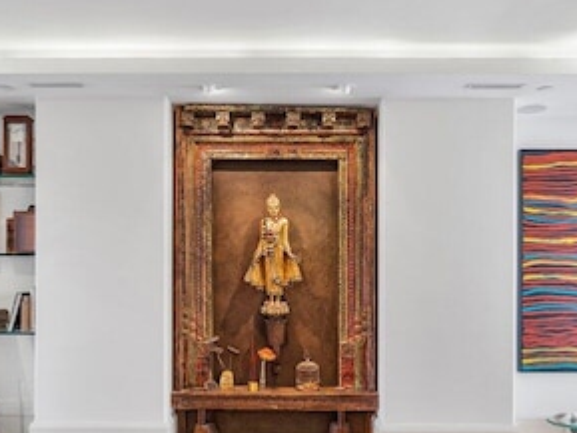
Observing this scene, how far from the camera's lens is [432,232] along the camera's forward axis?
567 cm

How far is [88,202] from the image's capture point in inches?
220

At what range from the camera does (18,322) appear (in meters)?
5.81

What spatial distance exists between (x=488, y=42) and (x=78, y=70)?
8.35 feet

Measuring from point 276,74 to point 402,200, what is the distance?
4.32ft

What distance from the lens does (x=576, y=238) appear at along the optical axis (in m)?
6.26

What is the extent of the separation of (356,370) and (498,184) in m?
1.66

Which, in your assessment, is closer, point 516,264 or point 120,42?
point 120,42

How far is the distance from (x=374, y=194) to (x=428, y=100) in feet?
2.48

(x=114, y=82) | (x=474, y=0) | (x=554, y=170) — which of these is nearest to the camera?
(x=474, y=0)

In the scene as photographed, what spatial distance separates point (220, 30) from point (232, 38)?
6.1 inches

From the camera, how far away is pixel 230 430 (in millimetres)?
5905

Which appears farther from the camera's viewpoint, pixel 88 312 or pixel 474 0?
pixel 88 312

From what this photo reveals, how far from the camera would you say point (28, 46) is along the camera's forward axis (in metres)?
5.11

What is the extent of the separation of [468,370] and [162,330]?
7.07 feet

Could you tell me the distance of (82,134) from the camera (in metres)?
5.62

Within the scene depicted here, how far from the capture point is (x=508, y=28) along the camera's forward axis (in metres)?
4.86

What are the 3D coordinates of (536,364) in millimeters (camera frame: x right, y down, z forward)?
(1931, 1158, 6214)

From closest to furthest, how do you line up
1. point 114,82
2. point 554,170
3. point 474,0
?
point 474,0 < point 114,82 < point 554,170

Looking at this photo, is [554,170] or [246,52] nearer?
[246,52]

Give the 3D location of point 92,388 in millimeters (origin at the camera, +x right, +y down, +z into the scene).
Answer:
(-1359, 1193, 5466)

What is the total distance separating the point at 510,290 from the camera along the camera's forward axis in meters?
5.65

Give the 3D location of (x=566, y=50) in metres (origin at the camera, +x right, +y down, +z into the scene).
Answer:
(1.76, -1.04, 5.23)
